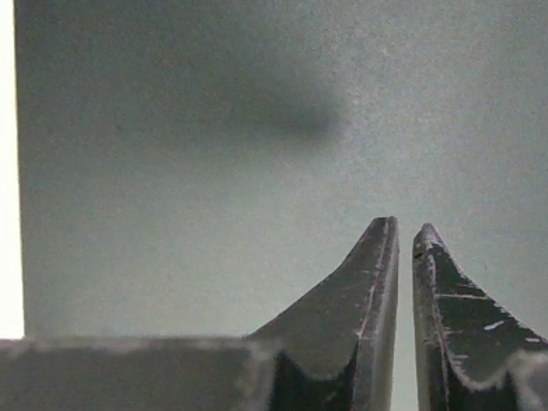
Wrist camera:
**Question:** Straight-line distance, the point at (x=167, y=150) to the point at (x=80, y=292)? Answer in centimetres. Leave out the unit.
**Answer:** 4.9

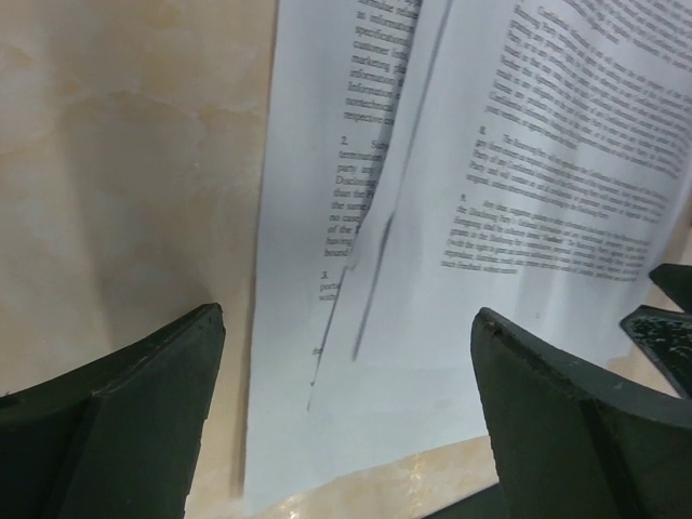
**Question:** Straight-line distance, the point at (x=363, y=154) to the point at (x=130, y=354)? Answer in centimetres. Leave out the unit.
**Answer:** 9.9

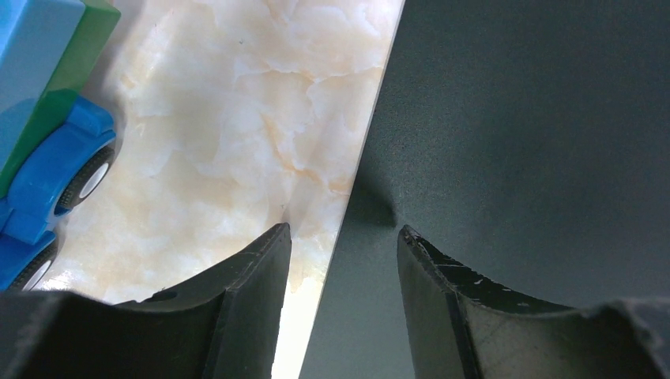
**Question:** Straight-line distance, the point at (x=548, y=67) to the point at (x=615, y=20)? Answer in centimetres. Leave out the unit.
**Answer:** 3.2

